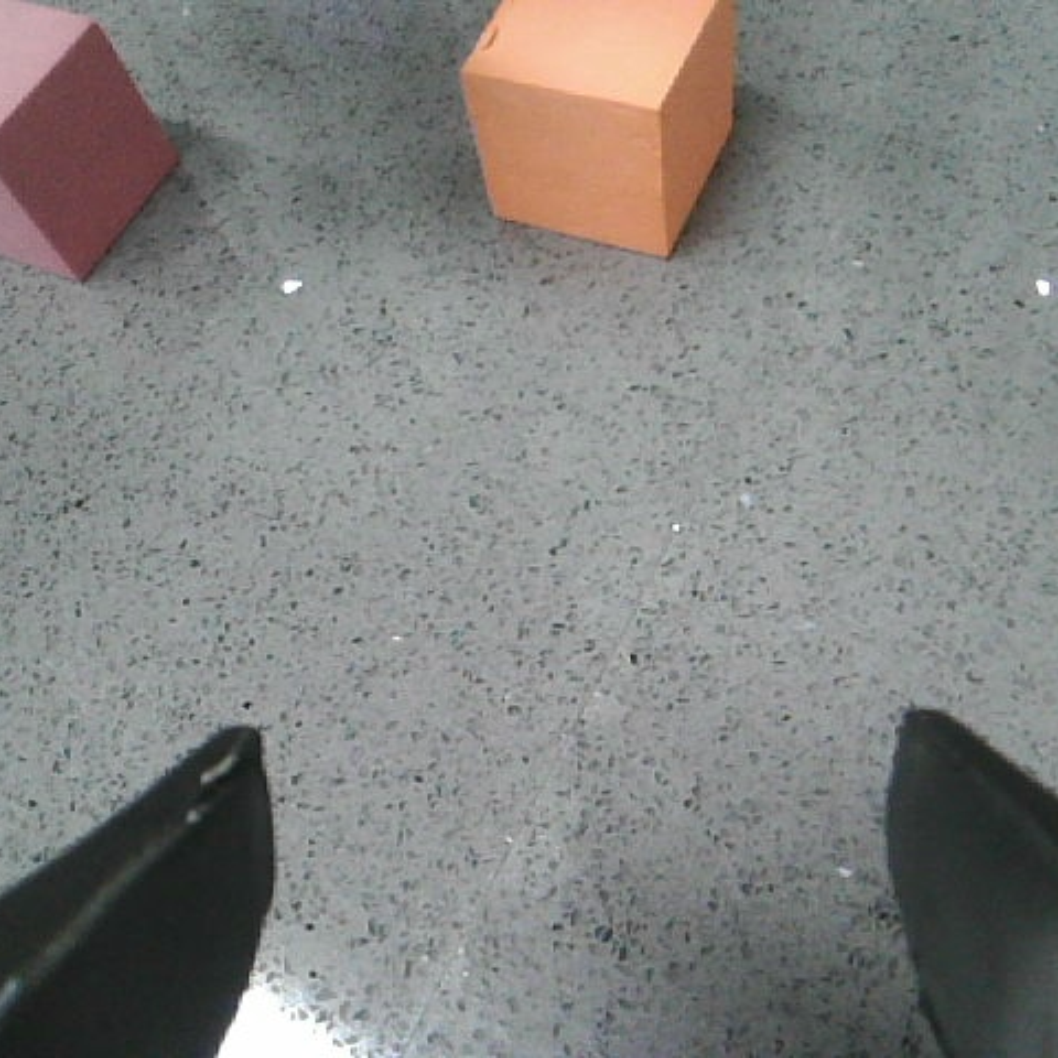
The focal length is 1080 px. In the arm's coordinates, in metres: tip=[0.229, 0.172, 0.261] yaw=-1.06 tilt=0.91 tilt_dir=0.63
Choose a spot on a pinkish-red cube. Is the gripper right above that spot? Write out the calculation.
Pinkish-red cube: at (18, 131)
Where the gripper would land: (705, 988)
Gap right in the picture ≈ -0.184 m
Gap up in the picture ≈ 0.233 m
Picture right, in the arm's axes = (cos(yaw), sin(yaw)) = (cos(-1.06), sin(-1.06)) = (0.489, -0.872)
Picture up, in the arm's axes = (-sin(yaw), cos(yaw)) = (0.872, 0.489)
Move = gap right * picture right + gap up * picture up = -0.184 * (0.489, -0.872) + 0.233 * (0.872, 0.489) = (0.113, 0.274) m
Target = tip + move = (0.229, 0.172) + (0.113, 0.274) = (0.342, 0.446) m
Length of the move = sqrt(0.113^2 + 0.274^2) = 0.296 m
Lined up (within 0.02 m)? 0.296 >= 0.02, so no
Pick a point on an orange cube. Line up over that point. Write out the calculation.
Orange cube: at (596, 98)
Where the gripper would land: (705, 988)
Gap right in the picture ≈ -0.010 m
Gap up in the picture ≈ 0.217 m
Picture right, in the arm's axes = (cos(yaw), sin(yaw)) = (cos(-1.06), sin(-1.06)) = (0.489, -0.872)
Picture up, in the arm's axes = (-sin(yaw), cos(yaw)) = (0.872, 0.489)
Move = gap right * picture right + gap up * picture up = -0.010 * (0.489, -0.872) + 0.217 * (0.872, 0.489) = (0.184, 0.115) m
Target = tip + move = (0.229, 0.172) + (0.184, 0.115) = (0.413, 0.287) m
Length of the move = sqrt(0.184^2 + 0.115^2) = 0.217 m
Lined up before the move (within 0.02 m)? 0.217 >= 0.02, so no
